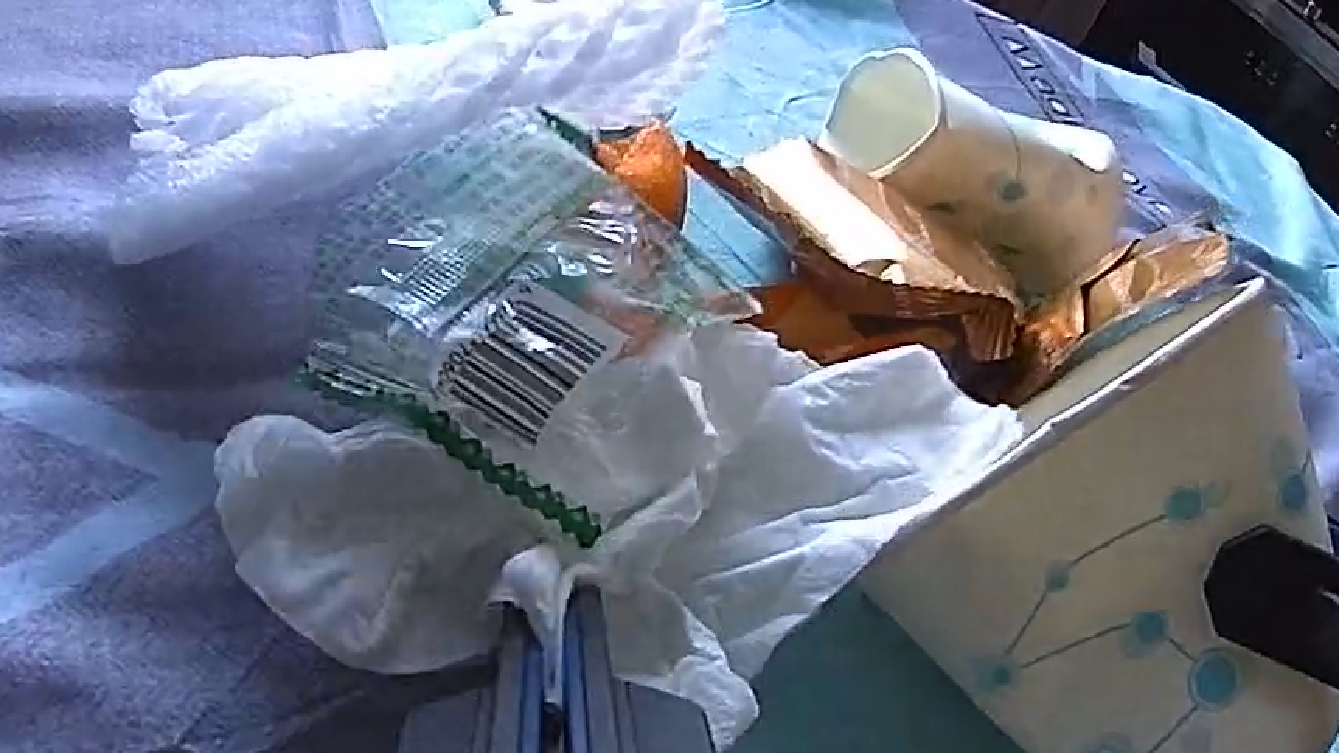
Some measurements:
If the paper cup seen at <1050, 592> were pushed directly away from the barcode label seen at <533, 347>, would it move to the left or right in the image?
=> right
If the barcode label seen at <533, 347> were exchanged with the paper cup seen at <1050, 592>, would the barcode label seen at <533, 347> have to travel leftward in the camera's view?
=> no
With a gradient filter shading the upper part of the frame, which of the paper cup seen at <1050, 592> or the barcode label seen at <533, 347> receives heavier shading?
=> the barcode label
